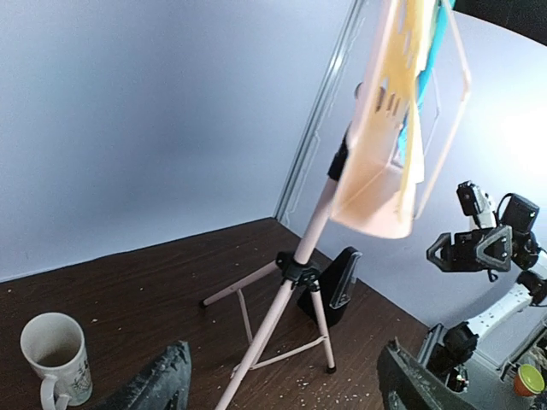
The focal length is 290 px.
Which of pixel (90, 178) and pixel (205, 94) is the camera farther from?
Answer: pixel (205, 94)
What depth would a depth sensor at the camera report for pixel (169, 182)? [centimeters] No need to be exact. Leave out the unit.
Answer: 68
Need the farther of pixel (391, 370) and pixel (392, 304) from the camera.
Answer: pixel (392, 304)
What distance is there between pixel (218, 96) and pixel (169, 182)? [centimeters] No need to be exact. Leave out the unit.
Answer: 24
